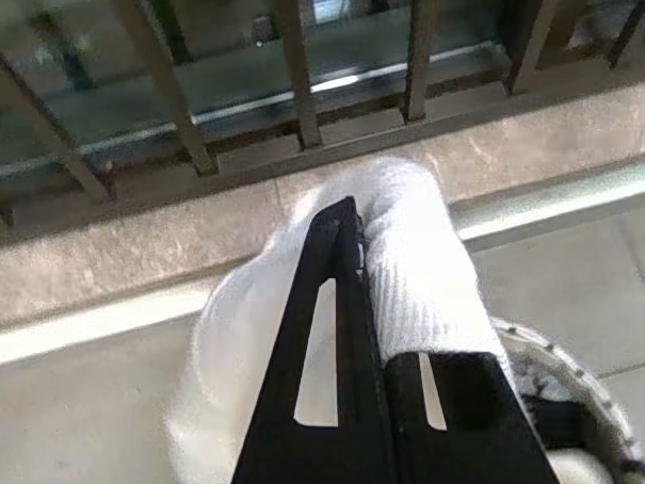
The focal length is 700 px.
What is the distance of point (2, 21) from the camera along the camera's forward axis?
59.9 centimetres

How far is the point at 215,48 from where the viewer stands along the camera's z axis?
27.77 inches

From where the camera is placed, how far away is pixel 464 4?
0.753 meters

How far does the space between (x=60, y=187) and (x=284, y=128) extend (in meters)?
0.292

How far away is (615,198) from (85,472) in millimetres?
933

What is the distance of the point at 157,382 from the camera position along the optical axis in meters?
1.111

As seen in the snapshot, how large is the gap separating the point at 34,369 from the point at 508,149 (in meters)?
0.812

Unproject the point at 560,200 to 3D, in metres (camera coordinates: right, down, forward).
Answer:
(0.353, -0.061, 1.047)

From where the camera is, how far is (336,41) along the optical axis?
2.452 feet

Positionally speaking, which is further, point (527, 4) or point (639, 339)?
point (639, 339)

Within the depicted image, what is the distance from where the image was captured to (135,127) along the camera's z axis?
0.793 m

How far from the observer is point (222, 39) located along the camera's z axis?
2.277 ft

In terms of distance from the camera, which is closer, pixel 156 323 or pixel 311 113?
pixel 311 113

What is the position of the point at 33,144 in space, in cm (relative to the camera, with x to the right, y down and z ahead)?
(-32.7, -11.0, 77.7)

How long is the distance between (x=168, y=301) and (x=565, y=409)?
0.575m

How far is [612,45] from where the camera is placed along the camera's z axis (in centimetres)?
83.5

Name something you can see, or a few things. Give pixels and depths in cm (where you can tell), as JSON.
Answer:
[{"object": "laundry basket", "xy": [624, 454], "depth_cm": 71.2}, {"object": "garment", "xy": [416, 262]}]
